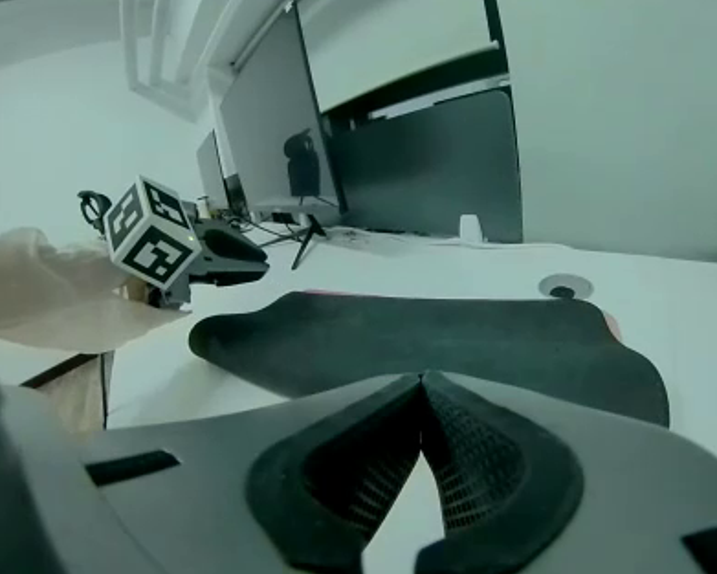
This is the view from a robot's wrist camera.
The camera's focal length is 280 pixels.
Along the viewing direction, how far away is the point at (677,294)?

about 183mm

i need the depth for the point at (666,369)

about 137mm

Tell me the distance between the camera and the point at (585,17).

about 268mm

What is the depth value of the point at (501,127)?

about 318mm

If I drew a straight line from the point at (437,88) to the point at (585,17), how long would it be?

about 548mm

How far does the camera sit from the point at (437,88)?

about 765mm

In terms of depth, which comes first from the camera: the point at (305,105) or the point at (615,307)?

the point at (615,307)

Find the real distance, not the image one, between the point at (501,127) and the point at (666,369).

about 360mm

